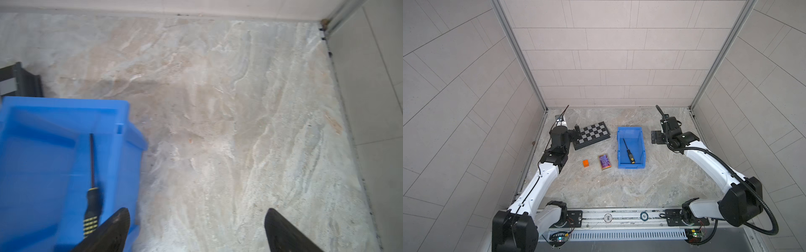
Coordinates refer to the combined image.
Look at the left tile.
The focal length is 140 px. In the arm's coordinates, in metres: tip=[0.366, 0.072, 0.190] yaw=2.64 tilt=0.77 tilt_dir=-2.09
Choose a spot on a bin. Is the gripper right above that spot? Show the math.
Bin: at (43, 153)
Going straight down, the gripper lands at: (192, 191)
Offset right in the picture ≈ -0.227 m
Offset up in the picture ≈ 0.058 m
Picture right, in the arm's axes = (cos(yaw), sin(yaw)) = (cos(2.64), sin(2.64)) = (-0.877, 0.481)
Picture up, in the arm's axes = (-sin(yaw), cos(yaw)) = (-0.481, -0.877)
Move = offset right * picture right + offset up * picture up = -0.227 * (-0.877, 0.481) + 0.058 * (-0.481, -0.877) = (0.171, -0.160) m
Target = tip + move = (0.366, 0.072) + (0.171, -0.160) = (0.537, -0.088) m
Length of the move = sqrt(0.171^2 + (-0.160)^2) = 0.234 m
Lined up (within 0.02 m)? 0.234 >= 0.02, so no
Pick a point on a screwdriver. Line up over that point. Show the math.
Screwdriver: at (92, 174)
Going straight down, the gripper lands at: (192, 191)
Offset right in the picture ≈ -0.182 m
Offset up in the picture ≈ 0.029 m
Picture right, in the arm's axes = (cos(yaw), sin(yaw)) = (cos(2.64), sin(2.64)) = (-0.877, 0.481)
Picture up, in the arm's axes = (-sin(yaw), cos(yaw)) = (-0.481, -0.877)
Move = offset right * picture right + offset up * picture up = -0.182 * (-0.877, 0.481) + 0.029 * (-0.481, -0.877) = (0.146, -0.113) m
Target = tip + move = (0.366, 0.072) + (0.146, -0.113) = (0.512, -0.041) m
Length of the move = sqrt(0.146^2 + (-0.113)^2) = 0.185 m
Lined up before moving (within 0.02 m)? 0.185 >= 0.02, so no
